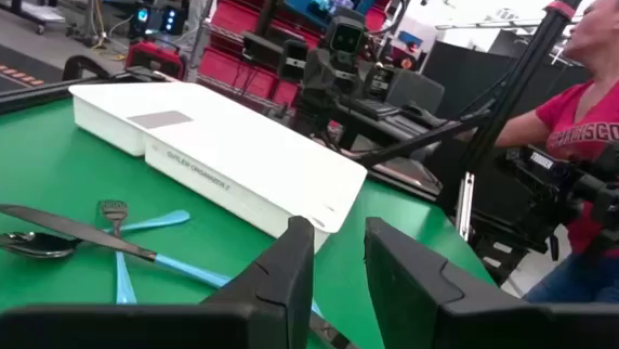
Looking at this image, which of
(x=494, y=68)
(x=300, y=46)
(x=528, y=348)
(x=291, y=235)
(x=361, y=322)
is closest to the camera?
(x=528, y=348)

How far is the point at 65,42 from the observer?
127.73 inches

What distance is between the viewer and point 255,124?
2.198ft

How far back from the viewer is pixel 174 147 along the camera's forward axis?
0.41 metres

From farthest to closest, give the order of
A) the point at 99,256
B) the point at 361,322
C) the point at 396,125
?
the point at 396,125 > the point at 361,322 > the point at 99,256

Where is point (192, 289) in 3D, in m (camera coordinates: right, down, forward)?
(-0.095, 0.093, 0.282)

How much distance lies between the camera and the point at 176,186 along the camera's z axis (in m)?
0.41

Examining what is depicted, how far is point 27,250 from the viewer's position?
0.24m

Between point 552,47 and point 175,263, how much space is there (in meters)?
0.75

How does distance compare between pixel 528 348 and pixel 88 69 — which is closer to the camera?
pixel 528 348

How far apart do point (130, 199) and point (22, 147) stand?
124mm

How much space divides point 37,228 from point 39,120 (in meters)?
0.20

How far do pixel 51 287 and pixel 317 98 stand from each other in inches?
21.35

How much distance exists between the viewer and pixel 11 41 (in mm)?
2721

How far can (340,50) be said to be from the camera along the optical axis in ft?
1.85

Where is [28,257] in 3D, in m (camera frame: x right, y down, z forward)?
(-0.202, 0.059, 0.247)

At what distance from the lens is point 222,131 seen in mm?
581

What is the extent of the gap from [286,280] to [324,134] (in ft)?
2.26

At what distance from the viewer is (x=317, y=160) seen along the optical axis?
641mm

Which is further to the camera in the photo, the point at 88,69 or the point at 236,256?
the point at 88,69

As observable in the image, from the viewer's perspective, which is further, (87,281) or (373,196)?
(373,196)

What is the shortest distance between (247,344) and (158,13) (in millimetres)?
4647

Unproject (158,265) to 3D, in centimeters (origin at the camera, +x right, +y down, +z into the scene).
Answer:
(-12.4, 7.4, 28.6)
